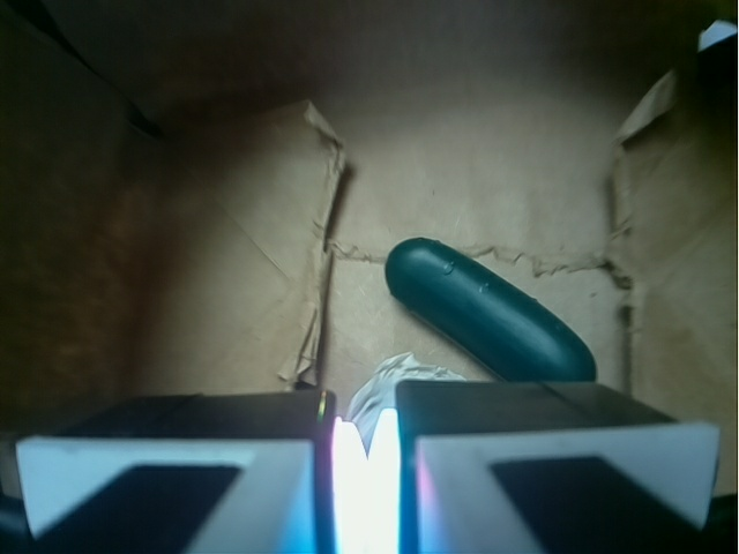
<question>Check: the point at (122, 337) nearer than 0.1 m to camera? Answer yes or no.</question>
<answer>no</answer>
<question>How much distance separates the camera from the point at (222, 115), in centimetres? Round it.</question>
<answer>17</answer>
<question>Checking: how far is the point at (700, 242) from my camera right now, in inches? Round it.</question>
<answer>5</answer>
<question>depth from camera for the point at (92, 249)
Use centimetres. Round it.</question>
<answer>15</answer>
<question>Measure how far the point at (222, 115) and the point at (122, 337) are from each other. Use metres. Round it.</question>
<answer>0.11</answer>
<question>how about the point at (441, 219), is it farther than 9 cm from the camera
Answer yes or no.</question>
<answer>yes</answer>
